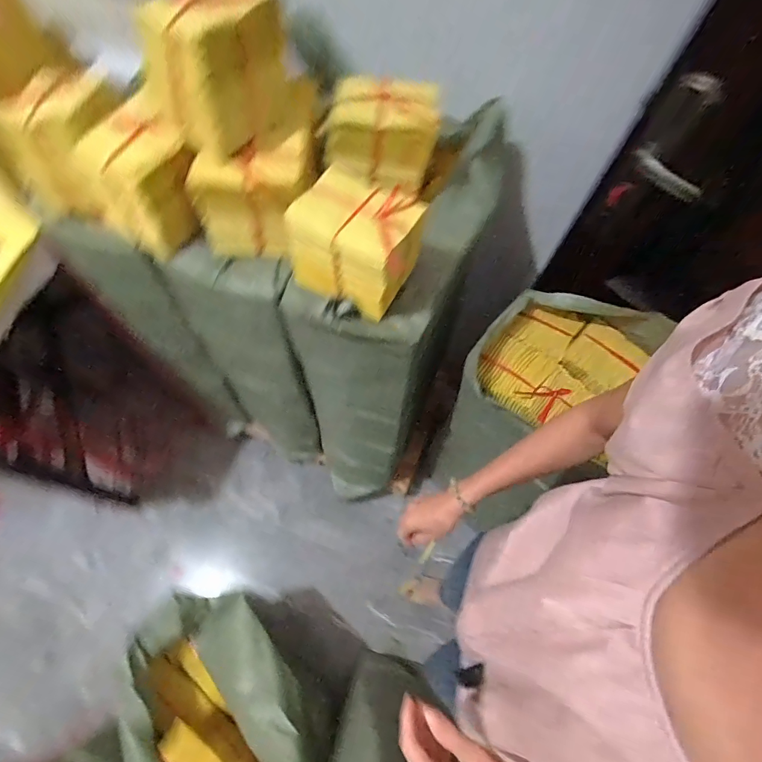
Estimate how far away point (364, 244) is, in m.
0.555
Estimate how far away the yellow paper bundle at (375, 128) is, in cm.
68.6
